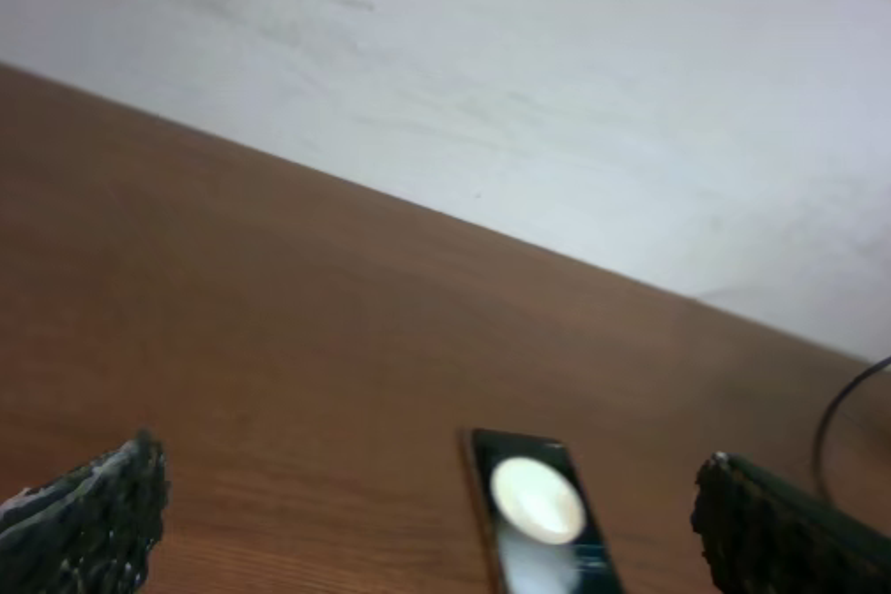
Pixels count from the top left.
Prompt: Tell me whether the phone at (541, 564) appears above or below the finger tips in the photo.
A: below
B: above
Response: A

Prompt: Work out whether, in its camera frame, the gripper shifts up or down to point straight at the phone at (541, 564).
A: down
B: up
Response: A

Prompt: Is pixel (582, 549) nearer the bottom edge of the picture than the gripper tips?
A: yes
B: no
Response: A

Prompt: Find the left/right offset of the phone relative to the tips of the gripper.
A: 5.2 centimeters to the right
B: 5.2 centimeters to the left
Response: A

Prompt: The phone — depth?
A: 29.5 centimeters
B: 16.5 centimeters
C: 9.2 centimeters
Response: A

